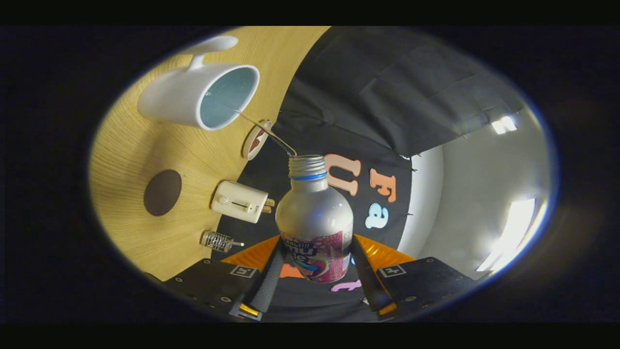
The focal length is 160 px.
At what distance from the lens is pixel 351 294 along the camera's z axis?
0.786 meters

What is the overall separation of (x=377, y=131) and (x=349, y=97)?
33.4cm

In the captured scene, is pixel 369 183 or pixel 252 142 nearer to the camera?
pixel 252 142

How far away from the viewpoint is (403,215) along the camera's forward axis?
105.2 centimetres

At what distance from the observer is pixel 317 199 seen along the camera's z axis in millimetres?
109

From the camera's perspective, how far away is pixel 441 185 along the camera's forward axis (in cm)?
161.0

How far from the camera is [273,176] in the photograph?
80.8cm

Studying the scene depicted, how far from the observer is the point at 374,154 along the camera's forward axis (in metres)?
1.041

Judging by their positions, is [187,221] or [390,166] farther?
[390,166]

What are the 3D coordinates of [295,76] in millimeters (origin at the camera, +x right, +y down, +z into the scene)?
(-93, -587, 616)

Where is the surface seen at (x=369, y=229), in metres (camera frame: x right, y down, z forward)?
(0.354, 0.353, 0.931)

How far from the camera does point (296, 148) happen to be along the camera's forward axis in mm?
898

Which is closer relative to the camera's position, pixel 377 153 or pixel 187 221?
pixel 187 221

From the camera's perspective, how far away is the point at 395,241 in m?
0.988

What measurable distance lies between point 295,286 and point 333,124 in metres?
1.130

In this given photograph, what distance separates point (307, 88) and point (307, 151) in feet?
1.361

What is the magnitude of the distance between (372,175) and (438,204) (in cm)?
140.9

